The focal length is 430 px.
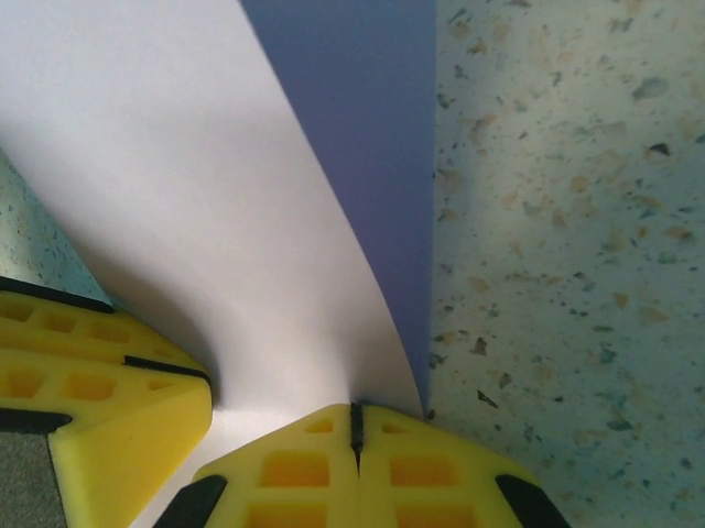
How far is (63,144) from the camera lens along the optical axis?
4.57 inches

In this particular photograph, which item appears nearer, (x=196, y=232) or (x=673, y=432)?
(x=673, y=432)

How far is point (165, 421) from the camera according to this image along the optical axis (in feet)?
0.319

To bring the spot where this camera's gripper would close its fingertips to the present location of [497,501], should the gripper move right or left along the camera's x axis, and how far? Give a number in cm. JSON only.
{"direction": "right", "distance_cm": 1.8}

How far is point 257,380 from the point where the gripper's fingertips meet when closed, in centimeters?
2.9

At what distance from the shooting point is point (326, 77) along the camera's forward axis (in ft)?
0.252

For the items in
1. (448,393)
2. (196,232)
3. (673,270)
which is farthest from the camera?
(196,232)

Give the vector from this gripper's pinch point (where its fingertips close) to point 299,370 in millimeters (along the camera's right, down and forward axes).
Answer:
(-14, -12, 5)

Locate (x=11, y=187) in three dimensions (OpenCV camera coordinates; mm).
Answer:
(-120, -28, 150)

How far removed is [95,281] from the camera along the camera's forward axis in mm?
136

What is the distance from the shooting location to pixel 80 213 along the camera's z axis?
5.01 inches

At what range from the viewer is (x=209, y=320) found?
110 mm

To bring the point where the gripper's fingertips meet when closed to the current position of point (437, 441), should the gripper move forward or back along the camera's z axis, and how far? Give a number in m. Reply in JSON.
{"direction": "back", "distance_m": 0.020}

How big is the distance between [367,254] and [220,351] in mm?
53

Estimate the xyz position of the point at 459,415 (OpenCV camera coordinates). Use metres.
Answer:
(0.020, 0.028, 0.082)

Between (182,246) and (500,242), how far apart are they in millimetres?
77

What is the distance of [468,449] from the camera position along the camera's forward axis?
0.071m

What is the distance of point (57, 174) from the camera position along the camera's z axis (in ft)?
0.406

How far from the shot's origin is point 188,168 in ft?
0.324

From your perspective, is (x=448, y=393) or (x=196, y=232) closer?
(x=448, y=393)

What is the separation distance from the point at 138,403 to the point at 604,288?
0.301 feet

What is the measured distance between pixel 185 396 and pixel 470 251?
0.074m

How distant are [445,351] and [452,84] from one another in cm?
4.7

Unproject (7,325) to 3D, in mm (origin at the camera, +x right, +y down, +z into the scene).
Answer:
(-80, 13, 99)

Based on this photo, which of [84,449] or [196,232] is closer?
[84,449]

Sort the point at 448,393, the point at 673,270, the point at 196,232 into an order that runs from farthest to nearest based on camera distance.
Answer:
the point at 196,232 > the point at 448,393 > the point at 673,270

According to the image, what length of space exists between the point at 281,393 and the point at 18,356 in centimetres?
5.6
